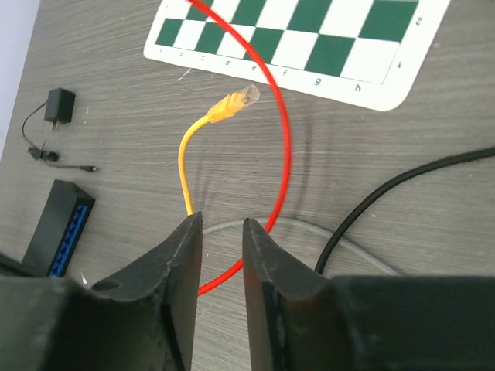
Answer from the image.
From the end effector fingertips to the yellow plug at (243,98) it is 10.7 cm.
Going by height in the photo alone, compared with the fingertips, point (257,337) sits lower.
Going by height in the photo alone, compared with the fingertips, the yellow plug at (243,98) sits higher.
